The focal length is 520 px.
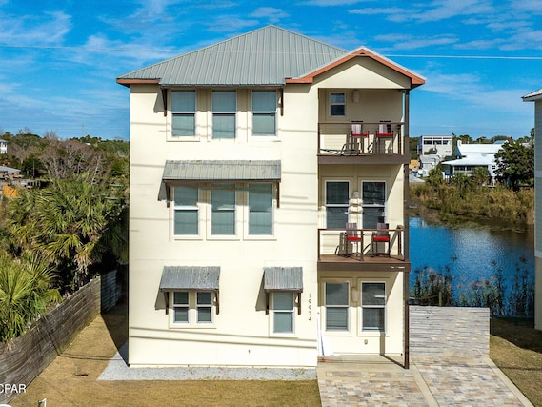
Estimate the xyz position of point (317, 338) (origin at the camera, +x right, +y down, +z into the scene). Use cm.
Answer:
(123, 358, 1383)

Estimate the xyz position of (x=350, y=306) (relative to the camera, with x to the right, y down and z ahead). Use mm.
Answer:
(2177, 2834, 14411)

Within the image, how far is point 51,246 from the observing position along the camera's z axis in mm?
16270

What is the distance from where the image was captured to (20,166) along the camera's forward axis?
186 feet

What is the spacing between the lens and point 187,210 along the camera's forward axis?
13.4 metres

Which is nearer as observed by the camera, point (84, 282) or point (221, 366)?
point (221, 366)

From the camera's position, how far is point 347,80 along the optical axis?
13422mm

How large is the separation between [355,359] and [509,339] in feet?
16.9

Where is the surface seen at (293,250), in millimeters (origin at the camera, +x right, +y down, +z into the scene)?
(586, 1196, 13394)

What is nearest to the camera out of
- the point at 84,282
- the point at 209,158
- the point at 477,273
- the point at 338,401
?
the point at 338,401

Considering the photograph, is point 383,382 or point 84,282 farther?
point 84,282

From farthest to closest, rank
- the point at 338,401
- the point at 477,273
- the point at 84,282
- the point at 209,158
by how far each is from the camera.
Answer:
the point at 477,273, the point at 84,282, the point at 209,158, the point at 338,401

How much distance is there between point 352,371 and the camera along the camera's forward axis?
13096mm

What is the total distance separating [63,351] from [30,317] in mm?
2790

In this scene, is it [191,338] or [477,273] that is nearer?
[191,338]

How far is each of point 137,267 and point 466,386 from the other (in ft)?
27.7

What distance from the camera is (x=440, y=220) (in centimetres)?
4467

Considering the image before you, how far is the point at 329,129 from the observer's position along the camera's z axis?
1437 centimetres

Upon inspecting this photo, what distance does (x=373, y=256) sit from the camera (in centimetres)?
1394

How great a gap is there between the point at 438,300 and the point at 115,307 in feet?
38.9

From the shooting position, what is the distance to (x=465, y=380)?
12.5 metres

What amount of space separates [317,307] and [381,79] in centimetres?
605

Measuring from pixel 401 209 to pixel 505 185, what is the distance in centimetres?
4277
